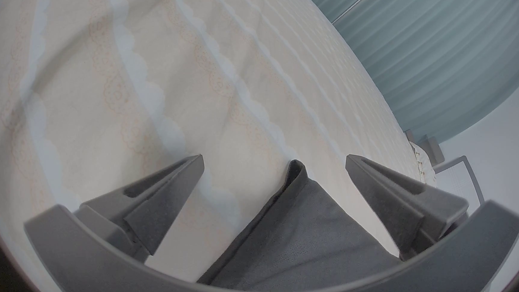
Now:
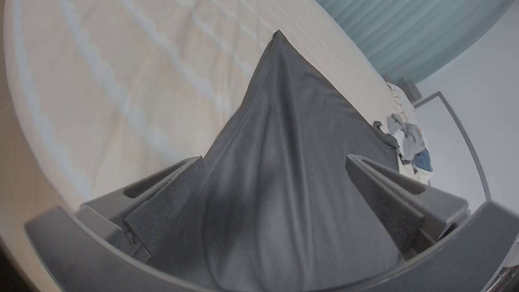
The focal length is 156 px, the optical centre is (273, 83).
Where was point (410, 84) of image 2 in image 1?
[433, 143]
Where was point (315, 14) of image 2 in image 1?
[345, 61]
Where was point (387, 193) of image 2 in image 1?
on the gripper
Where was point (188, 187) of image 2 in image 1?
on the gripper
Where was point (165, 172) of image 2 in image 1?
on the gripper
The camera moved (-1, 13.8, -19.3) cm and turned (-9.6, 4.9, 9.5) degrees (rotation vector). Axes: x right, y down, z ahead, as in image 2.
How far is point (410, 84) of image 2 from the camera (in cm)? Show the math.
Same point in image 1: (433, 143)
Lens distortion: too large to triangulate
Depth ~ 147.4 cm
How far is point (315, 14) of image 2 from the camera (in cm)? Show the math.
Same point in image 1: (345, 61)
Lens distortion: too large to triangulate
Depth ~ 77.5 cm
